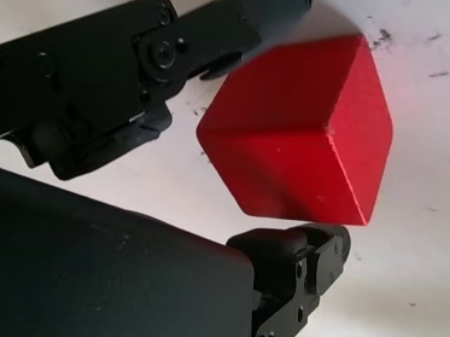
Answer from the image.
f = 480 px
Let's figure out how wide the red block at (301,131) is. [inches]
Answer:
2.8 in
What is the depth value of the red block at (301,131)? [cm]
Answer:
13.8 cm
